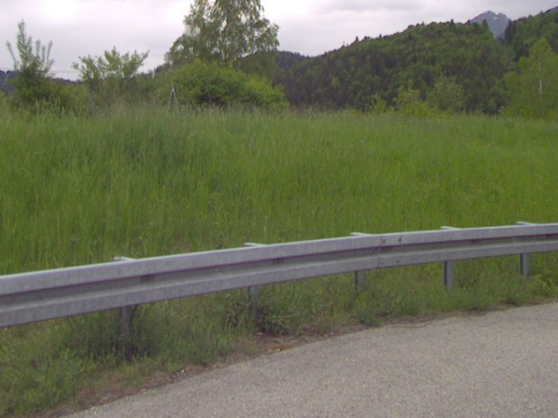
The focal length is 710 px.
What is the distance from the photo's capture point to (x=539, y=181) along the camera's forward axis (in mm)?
14495

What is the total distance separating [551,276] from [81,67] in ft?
40.5

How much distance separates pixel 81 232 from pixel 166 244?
1054 mm

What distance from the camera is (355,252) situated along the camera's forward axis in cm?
648

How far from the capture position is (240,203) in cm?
955

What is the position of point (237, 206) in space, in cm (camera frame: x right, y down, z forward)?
(-54, -3, 923)

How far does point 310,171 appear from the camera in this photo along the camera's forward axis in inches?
434

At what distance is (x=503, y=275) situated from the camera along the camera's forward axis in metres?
8.72

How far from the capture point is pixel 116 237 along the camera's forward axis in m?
7.85

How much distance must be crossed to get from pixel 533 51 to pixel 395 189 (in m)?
56.9

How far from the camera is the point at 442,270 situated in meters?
8.55

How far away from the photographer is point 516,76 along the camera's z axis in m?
64.1

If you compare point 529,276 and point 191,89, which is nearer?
point 529,276

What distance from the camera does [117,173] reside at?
875cm

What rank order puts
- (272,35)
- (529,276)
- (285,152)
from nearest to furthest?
(529,276), (285,152), (272,35)

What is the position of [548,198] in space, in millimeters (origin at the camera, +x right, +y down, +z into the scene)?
(4760, -224, 13757)

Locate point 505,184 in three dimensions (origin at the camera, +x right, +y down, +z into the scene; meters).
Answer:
(3.92, -0.44, 13.36)

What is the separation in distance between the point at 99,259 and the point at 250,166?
3061 mm

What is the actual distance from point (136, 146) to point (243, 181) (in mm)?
1635

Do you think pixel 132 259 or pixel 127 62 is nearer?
pixel 132 259

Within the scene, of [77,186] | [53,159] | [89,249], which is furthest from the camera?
[53,159]

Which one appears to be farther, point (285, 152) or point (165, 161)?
point (285, 152)

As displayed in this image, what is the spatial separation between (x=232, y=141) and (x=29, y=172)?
461 centimetres
